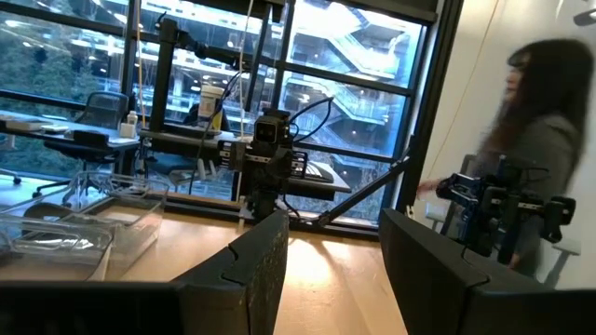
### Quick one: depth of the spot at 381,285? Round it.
0.58m

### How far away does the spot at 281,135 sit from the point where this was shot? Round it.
0.63m

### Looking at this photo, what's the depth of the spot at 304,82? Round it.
3.47m

